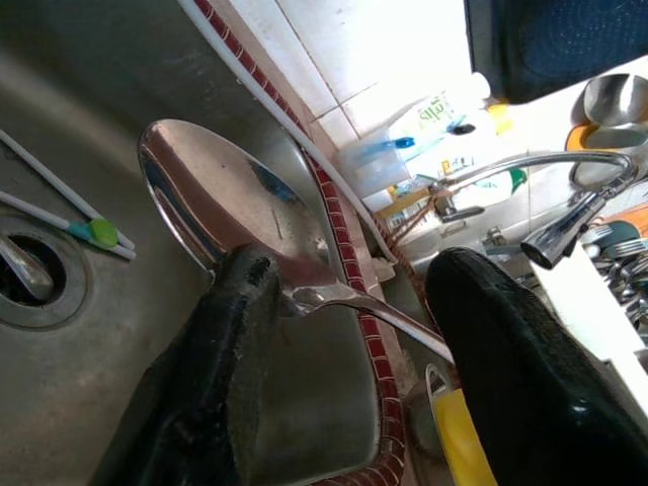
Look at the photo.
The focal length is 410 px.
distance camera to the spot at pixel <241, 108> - 14.6 in
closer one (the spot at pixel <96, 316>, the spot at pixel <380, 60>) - The spot at pixel <96, 316>
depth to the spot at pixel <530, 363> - 2.5 in
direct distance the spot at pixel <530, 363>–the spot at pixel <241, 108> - 14.0 in
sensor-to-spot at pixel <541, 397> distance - 2.4 in
